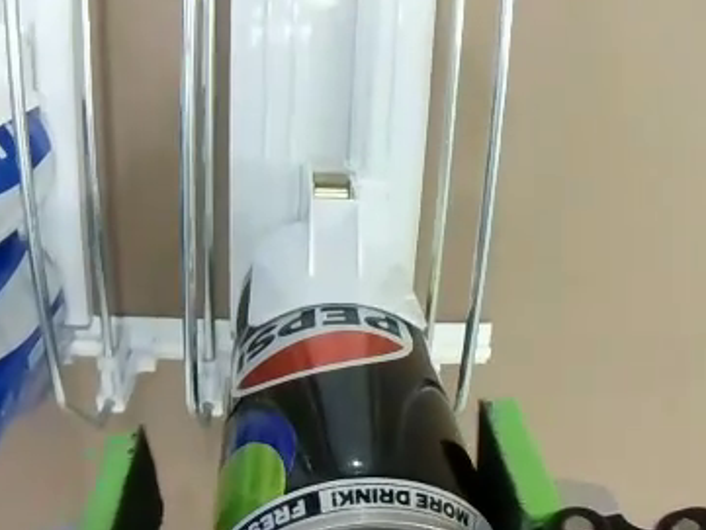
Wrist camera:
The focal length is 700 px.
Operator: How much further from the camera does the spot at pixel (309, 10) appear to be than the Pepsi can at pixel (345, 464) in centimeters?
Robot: 9.4
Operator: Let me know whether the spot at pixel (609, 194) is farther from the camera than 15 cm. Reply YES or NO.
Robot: YES.
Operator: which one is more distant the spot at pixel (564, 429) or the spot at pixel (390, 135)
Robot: spot at pixel (564, 429)
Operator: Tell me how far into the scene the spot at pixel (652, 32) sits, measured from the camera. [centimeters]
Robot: 23.0
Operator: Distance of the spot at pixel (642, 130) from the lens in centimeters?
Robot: 24.3
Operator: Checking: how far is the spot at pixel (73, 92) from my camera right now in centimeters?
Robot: 21.4
